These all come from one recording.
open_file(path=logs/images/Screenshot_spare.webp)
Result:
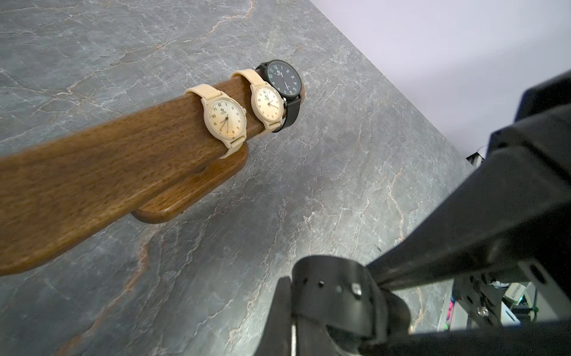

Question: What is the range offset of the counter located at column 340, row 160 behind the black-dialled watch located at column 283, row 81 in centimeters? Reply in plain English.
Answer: Close to 11.2 centimetres.

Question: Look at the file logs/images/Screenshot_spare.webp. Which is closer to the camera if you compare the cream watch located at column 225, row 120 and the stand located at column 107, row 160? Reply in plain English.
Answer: The stand is closer to the camera.

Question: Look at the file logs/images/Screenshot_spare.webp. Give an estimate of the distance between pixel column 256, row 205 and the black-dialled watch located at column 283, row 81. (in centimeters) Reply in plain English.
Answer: About 12.5 centimetres.

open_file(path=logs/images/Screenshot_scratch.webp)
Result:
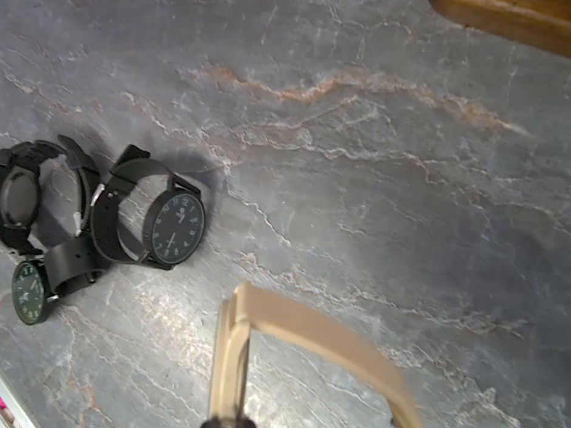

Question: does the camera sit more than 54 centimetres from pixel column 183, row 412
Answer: No

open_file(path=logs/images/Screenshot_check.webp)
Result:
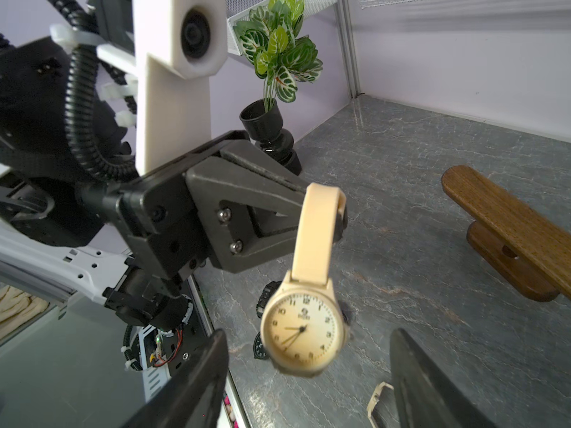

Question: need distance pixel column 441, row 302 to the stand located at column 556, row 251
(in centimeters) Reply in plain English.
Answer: I'd say 14.1 centimetres.

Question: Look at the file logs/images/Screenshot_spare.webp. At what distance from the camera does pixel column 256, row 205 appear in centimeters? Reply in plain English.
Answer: Its depth is about 22.6 centimetres.

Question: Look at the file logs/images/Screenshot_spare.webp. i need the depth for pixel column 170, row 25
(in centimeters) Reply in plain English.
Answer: 30.5 centimetres, roughly.

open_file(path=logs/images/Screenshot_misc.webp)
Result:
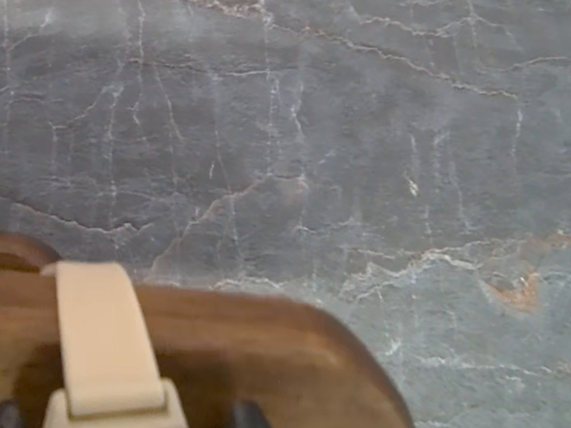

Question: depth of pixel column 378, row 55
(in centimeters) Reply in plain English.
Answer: Roughly 20.7 centimetres from the viewpoint.

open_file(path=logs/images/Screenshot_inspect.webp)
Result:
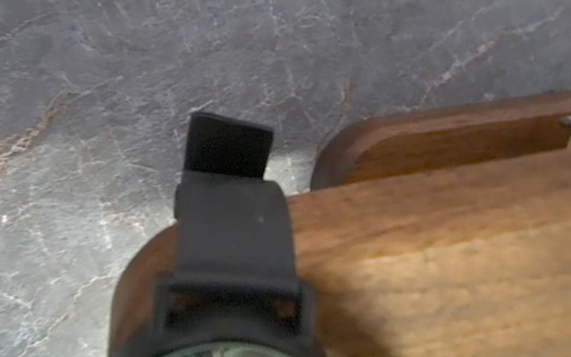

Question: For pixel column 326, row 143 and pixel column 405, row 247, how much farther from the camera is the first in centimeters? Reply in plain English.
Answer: 8.4 centimetres.

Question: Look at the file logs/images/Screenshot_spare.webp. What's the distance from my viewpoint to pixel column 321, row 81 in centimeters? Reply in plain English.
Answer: Looks like 39.0 centimetres.

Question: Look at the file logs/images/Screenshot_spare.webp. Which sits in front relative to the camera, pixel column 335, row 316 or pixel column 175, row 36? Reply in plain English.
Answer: Pixel column 335, row 316 is nearer.

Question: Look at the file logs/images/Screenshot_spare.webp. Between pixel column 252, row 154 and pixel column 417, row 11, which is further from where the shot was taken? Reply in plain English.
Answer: Pixel column 417, row 11, I'd say.

